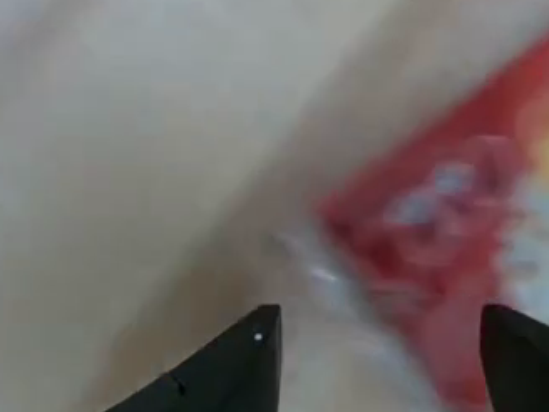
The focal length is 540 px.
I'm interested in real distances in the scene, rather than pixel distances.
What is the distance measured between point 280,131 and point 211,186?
0.060 ft

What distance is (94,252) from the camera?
4.16 inches

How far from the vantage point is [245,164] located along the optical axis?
113 mm

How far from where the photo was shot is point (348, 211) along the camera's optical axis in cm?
11.0

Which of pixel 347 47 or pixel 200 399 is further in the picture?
pixel 347 47

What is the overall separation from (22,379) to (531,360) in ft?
0.295

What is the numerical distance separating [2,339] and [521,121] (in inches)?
4.53

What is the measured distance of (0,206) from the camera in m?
0.100

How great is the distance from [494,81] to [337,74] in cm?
3.6

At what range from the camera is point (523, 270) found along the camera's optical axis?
0.122 m

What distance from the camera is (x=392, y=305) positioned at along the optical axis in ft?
0.374

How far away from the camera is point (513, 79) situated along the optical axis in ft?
0.390

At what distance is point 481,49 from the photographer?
12.7 centimetres

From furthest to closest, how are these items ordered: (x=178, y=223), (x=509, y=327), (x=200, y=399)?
(x=178, y=223), (x=509, y=327), (x=200, y=399)

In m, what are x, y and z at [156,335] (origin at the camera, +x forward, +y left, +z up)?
(0.111, 0.023, -0.026)

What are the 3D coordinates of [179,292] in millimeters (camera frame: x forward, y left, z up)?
(111, 19, -17)

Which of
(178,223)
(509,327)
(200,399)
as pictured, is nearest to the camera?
(200,399)

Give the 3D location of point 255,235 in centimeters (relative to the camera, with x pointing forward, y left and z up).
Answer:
(11.5, 0.4, -0.6)

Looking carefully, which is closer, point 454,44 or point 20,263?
point 20,263

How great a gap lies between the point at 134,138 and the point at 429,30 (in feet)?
0.227

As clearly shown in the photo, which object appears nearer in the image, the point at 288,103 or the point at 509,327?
the point at 509,327

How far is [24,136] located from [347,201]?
0.060 meters

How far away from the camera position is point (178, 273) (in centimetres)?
11.1
